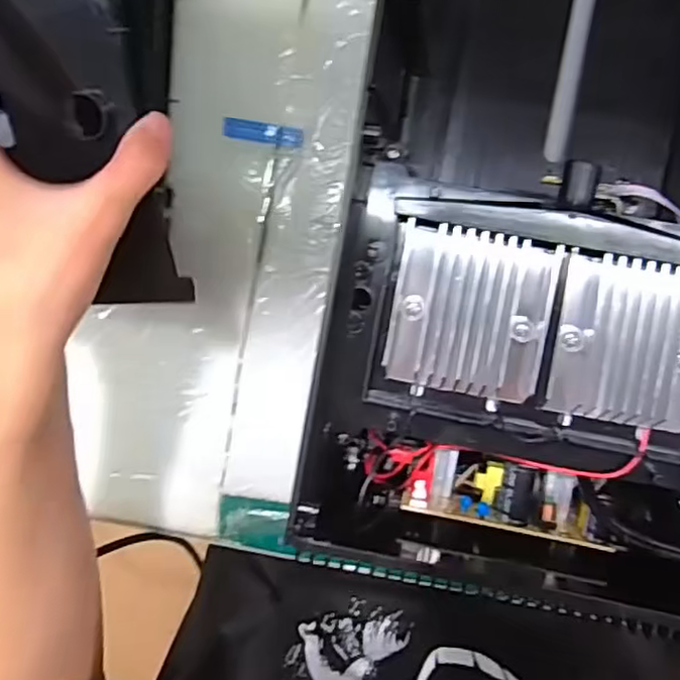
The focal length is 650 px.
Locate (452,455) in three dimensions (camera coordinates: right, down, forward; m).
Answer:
(0.059, 0.056, 0.327)

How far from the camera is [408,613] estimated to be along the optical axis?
0.420 meters

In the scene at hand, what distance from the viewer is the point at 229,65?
39.4 centimetres

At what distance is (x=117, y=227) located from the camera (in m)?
0.281

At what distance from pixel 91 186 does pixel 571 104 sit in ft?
0.863

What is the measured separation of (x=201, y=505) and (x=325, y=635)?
111 mm

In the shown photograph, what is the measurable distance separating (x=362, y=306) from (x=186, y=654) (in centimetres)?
27.8

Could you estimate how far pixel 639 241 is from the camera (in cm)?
25.6

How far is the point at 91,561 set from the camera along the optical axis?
0.346 metres

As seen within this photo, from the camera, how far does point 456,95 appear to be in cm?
36.8

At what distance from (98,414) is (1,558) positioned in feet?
0.451

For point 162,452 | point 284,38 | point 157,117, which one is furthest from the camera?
point 162,452

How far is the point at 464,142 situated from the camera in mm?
371

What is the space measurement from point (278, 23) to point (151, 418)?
26.0cm

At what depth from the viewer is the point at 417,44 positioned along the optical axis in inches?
14.06

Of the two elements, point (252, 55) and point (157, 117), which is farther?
point (252, 55)

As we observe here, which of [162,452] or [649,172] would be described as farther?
[162,452]

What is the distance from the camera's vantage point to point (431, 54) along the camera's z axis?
0.359 metres

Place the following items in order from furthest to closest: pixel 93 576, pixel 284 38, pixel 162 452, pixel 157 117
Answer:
pixel 162 452
pixel 284 38
pixel 93 576
pixel 157 117

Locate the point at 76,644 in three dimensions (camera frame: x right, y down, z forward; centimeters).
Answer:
(-12.7, 14.8, 34.9)

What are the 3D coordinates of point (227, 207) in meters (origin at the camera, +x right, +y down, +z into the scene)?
(-0.067, -0.085, 0.407)

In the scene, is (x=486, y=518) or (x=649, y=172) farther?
(x=649, y=172)

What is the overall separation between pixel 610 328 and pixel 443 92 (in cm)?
16.9
